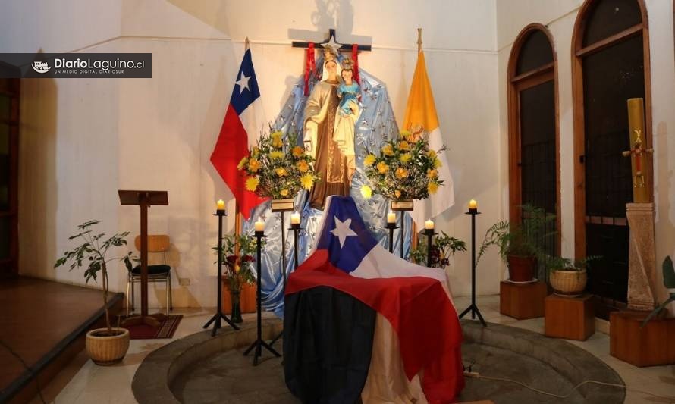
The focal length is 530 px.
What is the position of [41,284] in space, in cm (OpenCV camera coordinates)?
(-353, 99, 628)

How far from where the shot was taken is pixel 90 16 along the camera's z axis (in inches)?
240

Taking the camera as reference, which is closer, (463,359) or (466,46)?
(463,359)

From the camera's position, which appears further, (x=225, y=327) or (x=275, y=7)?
(x=275, y=7)

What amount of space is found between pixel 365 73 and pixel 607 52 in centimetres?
255

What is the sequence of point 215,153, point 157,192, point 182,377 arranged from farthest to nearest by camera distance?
point 215,153, point 157,192, point 182,377

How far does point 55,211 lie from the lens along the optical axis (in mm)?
6469

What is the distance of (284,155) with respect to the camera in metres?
4.86

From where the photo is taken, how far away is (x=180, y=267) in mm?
5848

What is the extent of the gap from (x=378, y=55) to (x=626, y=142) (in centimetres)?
290

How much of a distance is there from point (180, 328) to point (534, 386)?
305 cm

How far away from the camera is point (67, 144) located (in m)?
6.31

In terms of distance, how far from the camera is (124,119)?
5.81 metres

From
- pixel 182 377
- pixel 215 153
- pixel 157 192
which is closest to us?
pixel 182 377

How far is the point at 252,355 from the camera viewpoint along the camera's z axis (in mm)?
4410

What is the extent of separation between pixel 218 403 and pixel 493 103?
4.75 meters

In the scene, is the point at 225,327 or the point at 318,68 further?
the point at 318,68

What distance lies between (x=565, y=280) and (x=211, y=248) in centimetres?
354

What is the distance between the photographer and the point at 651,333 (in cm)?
372

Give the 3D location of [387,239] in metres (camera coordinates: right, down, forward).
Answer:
(0.58, 0.44, 6.18)

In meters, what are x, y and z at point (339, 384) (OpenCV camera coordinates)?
(0.01, 1.14, 3.27)

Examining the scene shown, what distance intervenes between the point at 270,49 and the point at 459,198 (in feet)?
9.29

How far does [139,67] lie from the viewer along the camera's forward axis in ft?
19.1
